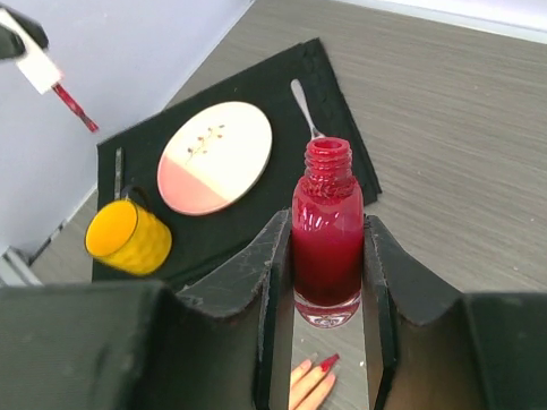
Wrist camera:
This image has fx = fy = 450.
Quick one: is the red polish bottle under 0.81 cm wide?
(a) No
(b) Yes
a
